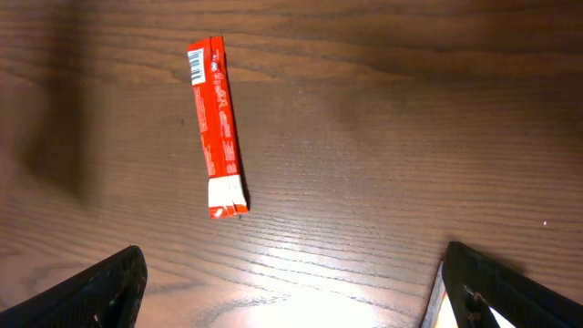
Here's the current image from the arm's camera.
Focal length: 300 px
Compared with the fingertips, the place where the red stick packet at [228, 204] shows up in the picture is higher.
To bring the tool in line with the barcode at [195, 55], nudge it left.
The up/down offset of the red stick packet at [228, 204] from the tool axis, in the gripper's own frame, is 6.7 cm down.
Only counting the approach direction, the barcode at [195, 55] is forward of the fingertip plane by 20.4 cm.
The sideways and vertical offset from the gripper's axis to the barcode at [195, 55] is 8.4 cm left and 4.9 cm up.
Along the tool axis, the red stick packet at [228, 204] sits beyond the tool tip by 14.3 cm.
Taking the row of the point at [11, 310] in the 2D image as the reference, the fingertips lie above it.
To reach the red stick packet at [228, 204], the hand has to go left.
